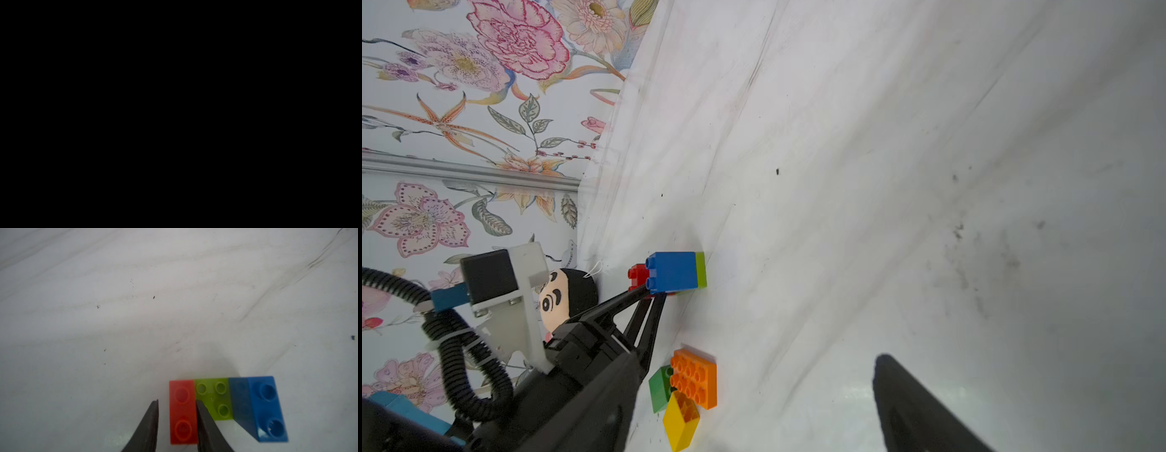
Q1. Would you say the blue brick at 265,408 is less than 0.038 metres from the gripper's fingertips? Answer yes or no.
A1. No.

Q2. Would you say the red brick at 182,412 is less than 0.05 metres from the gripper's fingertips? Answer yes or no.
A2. Yes.

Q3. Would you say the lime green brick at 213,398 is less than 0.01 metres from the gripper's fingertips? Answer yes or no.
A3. No.

